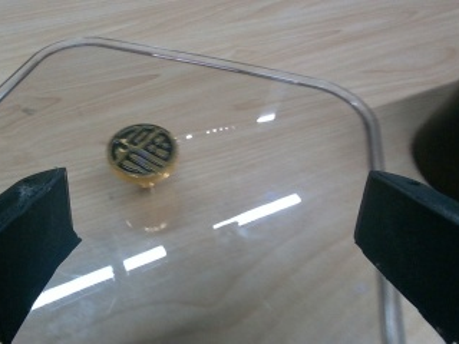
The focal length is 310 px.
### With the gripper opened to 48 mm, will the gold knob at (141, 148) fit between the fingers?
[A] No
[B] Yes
[B] Yes

